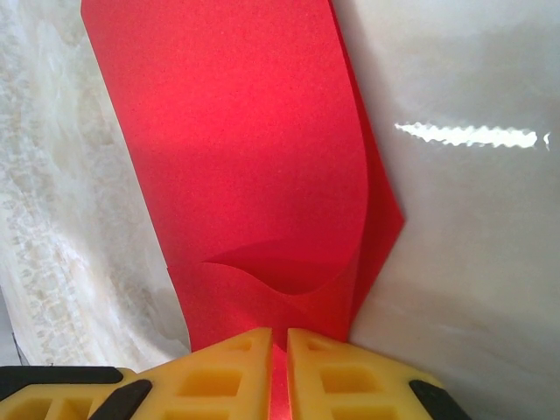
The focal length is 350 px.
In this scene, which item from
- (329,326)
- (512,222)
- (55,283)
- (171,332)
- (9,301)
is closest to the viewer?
(512,222)

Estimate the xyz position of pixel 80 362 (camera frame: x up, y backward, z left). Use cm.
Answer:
(-11.8, -27.0, 15.9)

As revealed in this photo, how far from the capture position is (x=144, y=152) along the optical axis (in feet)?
0.399

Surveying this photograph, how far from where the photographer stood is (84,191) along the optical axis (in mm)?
173

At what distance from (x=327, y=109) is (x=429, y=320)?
0.046 meters

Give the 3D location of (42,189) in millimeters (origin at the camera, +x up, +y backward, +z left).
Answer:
(16, -225, 158)

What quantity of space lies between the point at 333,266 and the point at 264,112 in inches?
1.53

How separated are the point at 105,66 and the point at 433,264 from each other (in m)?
0.129

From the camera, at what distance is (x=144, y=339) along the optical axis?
6.53 inches

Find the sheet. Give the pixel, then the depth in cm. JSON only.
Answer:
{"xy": [245, 157], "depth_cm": 8.8}

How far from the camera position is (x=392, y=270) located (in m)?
0.068

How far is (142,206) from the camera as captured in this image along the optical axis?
134mm

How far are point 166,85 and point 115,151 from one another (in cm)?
5.0

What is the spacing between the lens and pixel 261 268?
0.309 feet

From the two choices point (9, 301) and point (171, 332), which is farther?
point (9, 301)

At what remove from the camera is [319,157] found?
7.3 cm

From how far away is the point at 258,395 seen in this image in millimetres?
60

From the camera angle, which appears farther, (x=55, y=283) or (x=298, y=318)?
(x=55, y=283)
